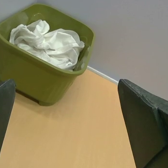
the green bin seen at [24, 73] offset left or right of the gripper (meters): left 0.128
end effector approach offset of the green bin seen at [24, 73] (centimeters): 22.2
